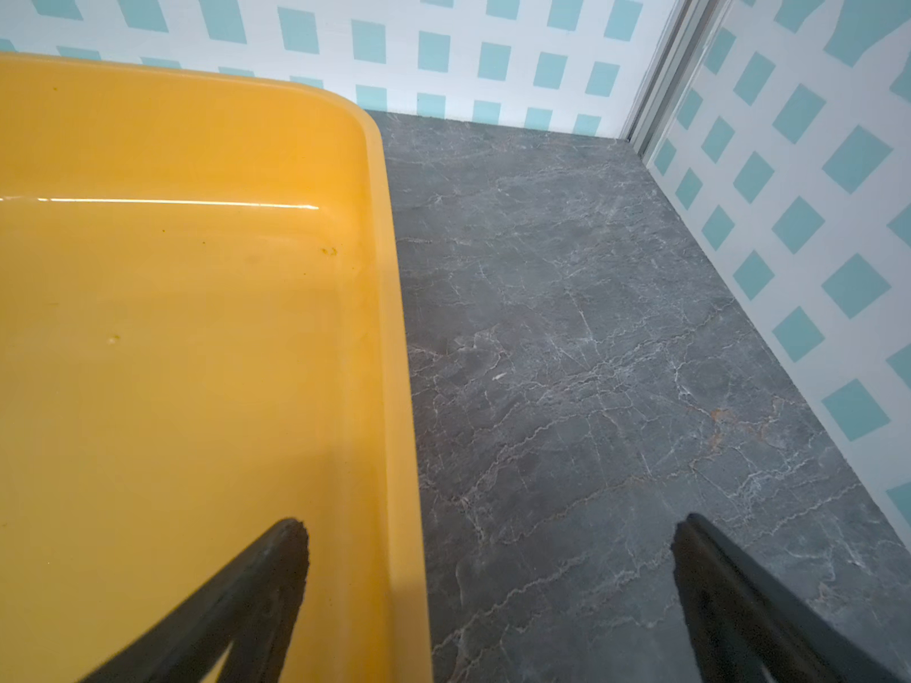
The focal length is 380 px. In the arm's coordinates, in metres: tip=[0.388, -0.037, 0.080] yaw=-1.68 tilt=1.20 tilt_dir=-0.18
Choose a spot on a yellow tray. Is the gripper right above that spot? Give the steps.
Yellow tray: at (180, 385)
Spot straight below the gripper: (460, 600)
Gap right in the picture: about -0.128 m
Gap up in the picture: about 0.069 m
Picture right, in the arm's axes = (cos(yaw), sin(yaw)) = (cos(-1.68), sin(-1.68)) = (-0.109, -0.994)
Picture up, in the arm's axes = (-sin(yaw), cos(yaw)) = (0.994, -0.109)
Move = gap right * picture right + gap up * picture up = -0.128 * (-0.109, -0.994) + 0.069 * (0.994, -0.109) = (0.083, 0.120) m
Goal = tip + move = (0.388, -0.037) + (0.083, 0.120) = (0.471, 0.083) m
Distance to move = sqrt(0.083^2 + 0.120^2) = 0.146 m
Lined up (within 0.02 m)? 0.146 >= 0.02, so no
